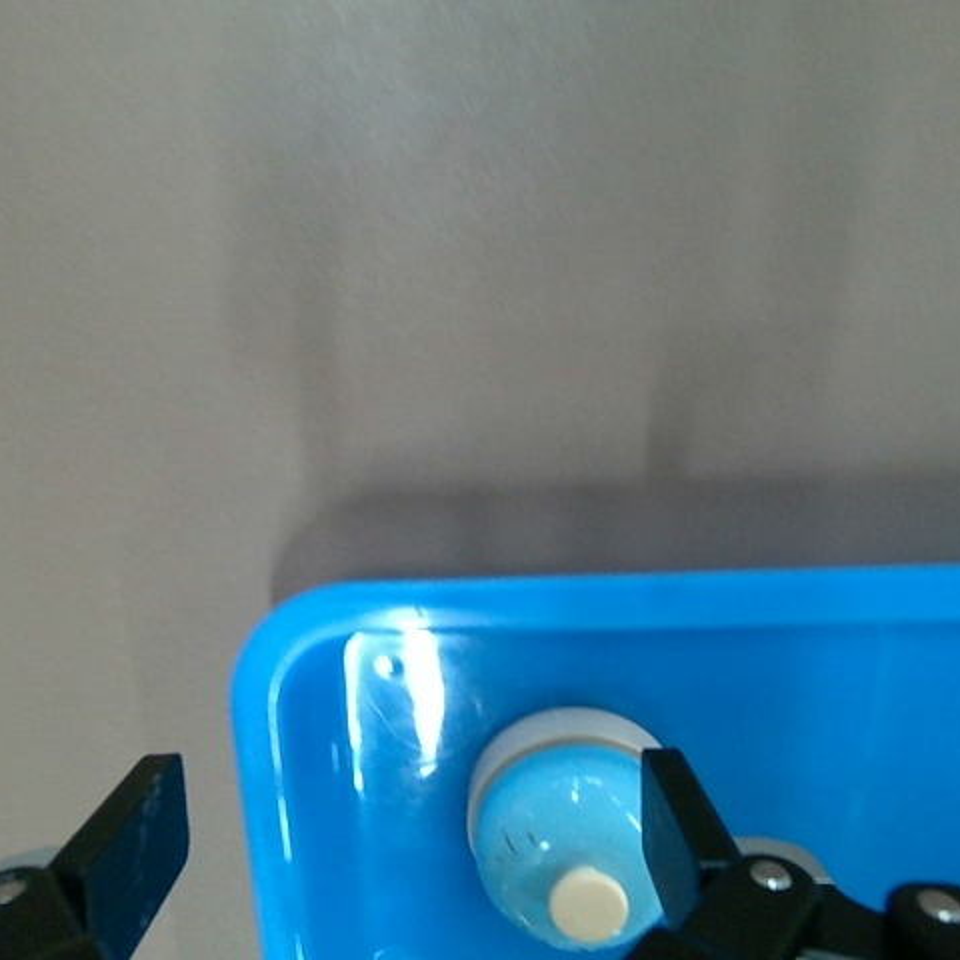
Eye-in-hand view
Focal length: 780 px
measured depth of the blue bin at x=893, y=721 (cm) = 22.5
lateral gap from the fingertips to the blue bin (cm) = 13.7 to the right
